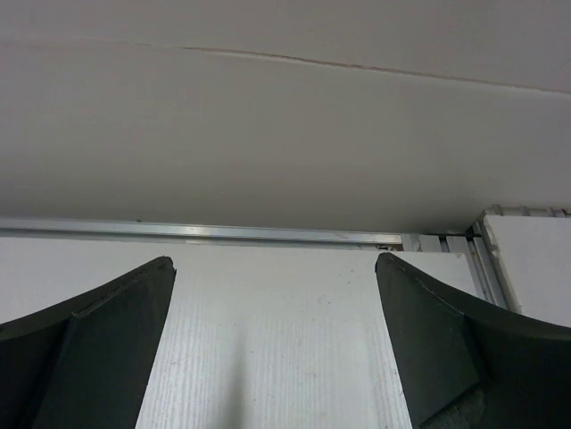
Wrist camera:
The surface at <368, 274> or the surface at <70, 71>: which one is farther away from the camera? The surface at <368, 274>.
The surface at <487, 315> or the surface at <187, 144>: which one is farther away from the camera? The surface at <187, 144>.
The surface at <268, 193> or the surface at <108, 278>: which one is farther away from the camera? The surface at <268, 193>.
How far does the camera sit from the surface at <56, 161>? 31.2 centimetres.
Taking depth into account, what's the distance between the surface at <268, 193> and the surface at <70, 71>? 19.1 centimetres.
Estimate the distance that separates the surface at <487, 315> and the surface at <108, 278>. 27.9 centimetres.
